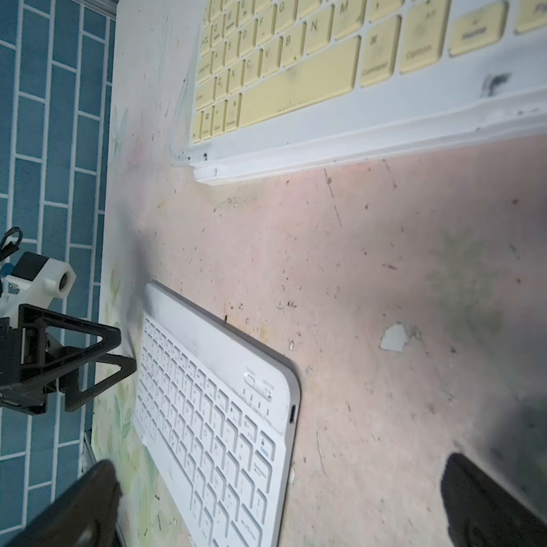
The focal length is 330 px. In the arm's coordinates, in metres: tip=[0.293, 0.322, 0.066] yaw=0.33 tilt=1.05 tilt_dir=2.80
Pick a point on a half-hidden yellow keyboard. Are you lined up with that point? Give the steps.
Half-hidden yellow keyboard: pixel (407, 51)
Where the gripper would land if it went straight down: (388, 433)
Gap right in the image ≈ 0.025 m
Gap up in the image ≈ 0.122 m
Image right, in the arm's axes = (cos(yaw), sin(yaw)) = (cos(0.33), sin(0.33)) = (0.946, 0.324)
Image up, in the arm's axes = (-sin(yaw), cos(yaw)) = (-0.324, 0.946)
Move = gap right × image right + gap up × image up = 0.025 × (0.946, 0.324) + 0.122 × (-0.324, 0.946) = (-0.016, 0.124) m
Goal = tip + move = (0.293, 0.322) + (-0.016, 0.124) = (0.277, 0.446) m
Distance to move = √((-0.016)² + 0.124²) = 0.125 m
Lined up (within 0.02 m)? 0.125 ≥ 0.02, so no
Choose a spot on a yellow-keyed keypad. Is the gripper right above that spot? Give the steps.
Yellow-keyed keypad: pixel (427, 18)
Where the gripper would land if it went straight down: (388, 433)
Gap right in the image ≈ 0.032 m
Gap up in the image ≈ 0.127 m
Image right, in the arm's axes = (cos(yaw), sin(yaw)) = (cos(0.33), sin(0.33)) = (0.946, 0.324)
Image up, in the arm's axes = (-sin(yaw), cos(yaw)) = (-0.324, 0.946)
Move = gap right × image right + gap up × image up = 0.032 × (0.946, 0.324) + 0.127 × (-0.324, 0.946) = (-0.011, 0.131) m
Goal = tip + move = (0.293, 0.322) + (-0.011, 0.131) = (0.282, 0.453) m
Distance to move = √((-0.011)² + 0.131²) = 0.131 m
Lined up (within 0.02 m)? 0.131 ≥ 0.02, so no
